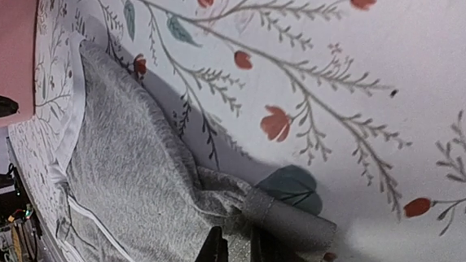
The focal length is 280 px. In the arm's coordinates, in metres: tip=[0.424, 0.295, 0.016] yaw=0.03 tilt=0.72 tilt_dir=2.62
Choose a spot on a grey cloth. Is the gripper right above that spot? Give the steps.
Grey cloth: pixel (134, 177)
Spot straight below the gripper: (251, 226)
Offset right in the image: about -0.074 m
Offset up in the image: about 0.004 m
Image right, in the arm's axes = (cos(yaw), sin(yaw)) = (cos(0.03), sin(0.03)) = (1.000, 0.030)
Image up, in the arm's axes = (-sin(yaw), cos(yaw)) = (-0.030, 1.000)
Move = offset right * image right + offset up * image up = -0.074 * (1.000, 0.030) + 0.004 * (-0.030, 1.000) = (-0.074, 0.002) m
Target = tip + move = (0.424, 0.295) + (-0.074, 0.002) = (0.350, 0.297) m
Distance to move = sqrt((-0.074)^2 + 0.002^2) = 0.074 m
Lined up (within 0.02 m)? 0.074 >= 0.02, so no
